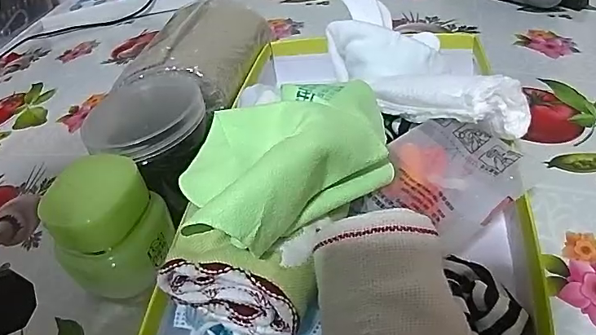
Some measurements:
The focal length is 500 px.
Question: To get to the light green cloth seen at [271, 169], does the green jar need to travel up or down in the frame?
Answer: Up.

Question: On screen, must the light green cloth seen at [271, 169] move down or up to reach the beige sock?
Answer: Down.

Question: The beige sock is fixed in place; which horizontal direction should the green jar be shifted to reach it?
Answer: Right.

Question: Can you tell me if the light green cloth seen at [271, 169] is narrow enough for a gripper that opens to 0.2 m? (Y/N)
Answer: Y.

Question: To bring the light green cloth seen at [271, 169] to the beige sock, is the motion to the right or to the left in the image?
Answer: Right.

